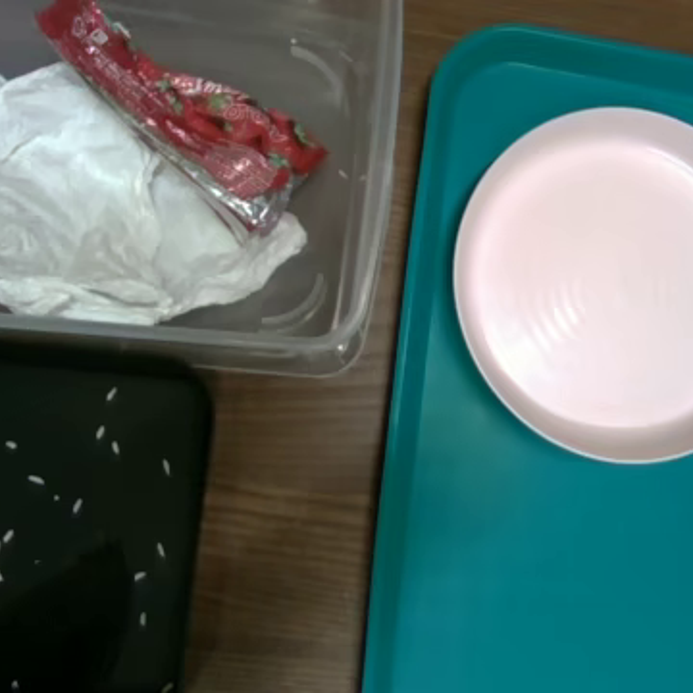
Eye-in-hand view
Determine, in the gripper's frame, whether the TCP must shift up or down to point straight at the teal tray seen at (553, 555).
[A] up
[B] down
[B] down
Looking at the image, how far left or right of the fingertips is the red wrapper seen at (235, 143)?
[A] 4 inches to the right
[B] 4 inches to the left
[B] 4 inches to the left
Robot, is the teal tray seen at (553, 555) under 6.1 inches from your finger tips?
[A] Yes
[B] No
[B] No
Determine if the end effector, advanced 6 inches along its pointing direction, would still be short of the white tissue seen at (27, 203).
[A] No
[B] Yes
[B] Yes
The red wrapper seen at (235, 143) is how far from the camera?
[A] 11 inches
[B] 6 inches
[A] 11 inches
